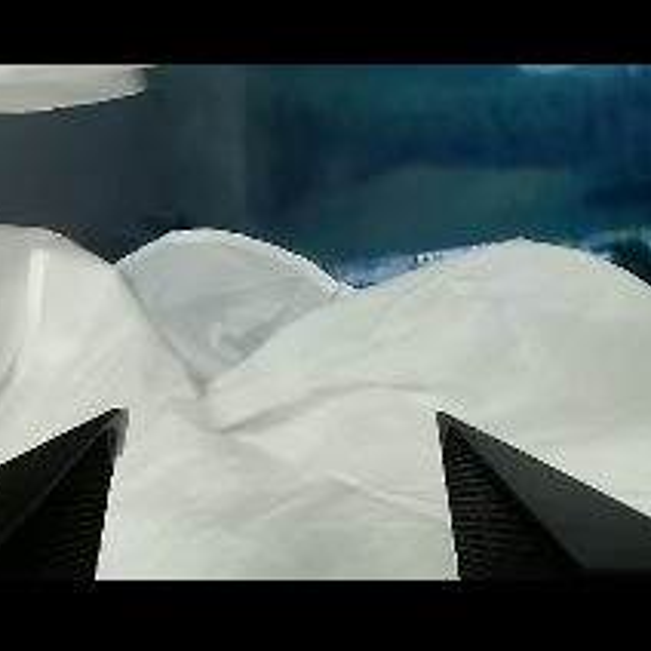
pixel (x=265, y=449) z distance from camera	347 millimetres
pixel (x=413, y=557) z-depth	300 millimetres
pixel (x=477, y=397) distance from viewpoint	325 millimetres
real distance pixel (x=443, y=366) to pixel (x=373, y=397)	37 millimetres
est. distance pixel (x=265, y=449) to pixel (x=477, y=397)	105 millimetres
camera range to pixel (x=443, y=366)	331 millimetres
